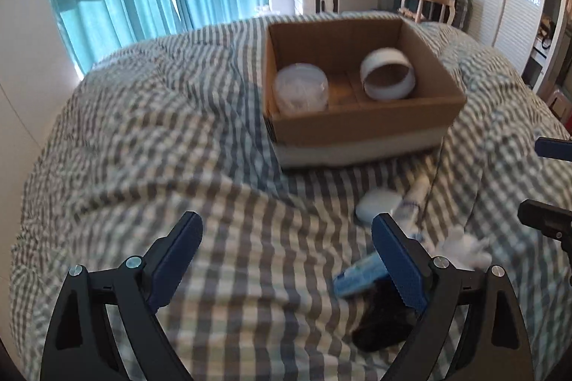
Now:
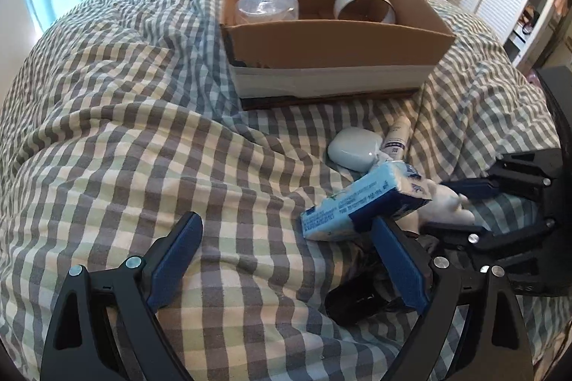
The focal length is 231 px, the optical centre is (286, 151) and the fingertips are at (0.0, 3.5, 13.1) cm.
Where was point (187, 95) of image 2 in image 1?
[234, 162]
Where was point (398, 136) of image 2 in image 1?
[415, 198]
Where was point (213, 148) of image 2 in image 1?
[261, 214]
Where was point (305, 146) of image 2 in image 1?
[336, 208]
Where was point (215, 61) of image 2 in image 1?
[257, 128]
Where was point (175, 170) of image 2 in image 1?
[233, 234]
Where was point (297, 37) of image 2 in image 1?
[329, 122]
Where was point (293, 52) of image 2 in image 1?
[325, 135]
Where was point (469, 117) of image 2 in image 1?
[484, 168]
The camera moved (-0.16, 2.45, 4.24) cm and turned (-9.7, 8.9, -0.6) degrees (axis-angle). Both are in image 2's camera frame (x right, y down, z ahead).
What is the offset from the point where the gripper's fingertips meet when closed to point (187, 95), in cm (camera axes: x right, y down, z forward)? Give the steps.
Match in image 1: (234, 162)
Lens distortion: too large to triangulate
Depth: about 21.4 cm
Right of the camera: about -10.1 cm
Down from the camera: about -5.7 cm
Offset = (right, down, depth) - fingertips = (-10.1, -5.7, 21.4) - (0.0, 3.5, 13.1) = (-10.1, -9.2, 8.3) cm
Is that point where the fingertips would close? no
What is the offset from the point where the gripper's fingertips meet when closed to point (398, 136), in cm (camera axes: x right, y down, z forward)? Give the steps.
Match in image 1: (415, 198)
Lens distortion: too large to triangulate
Depth: about 19.2 cm
Right of the camera: about 10.2 cm
Down from the camera: about -1.4 cm
Offset = (right, down, depth) - fingertips = (10.2, -1.4, 19.2) - (0.0, 3.5, 13.1) = (10.2, -4.9, 6.1) cm
Is that point where the fingertips would close? no
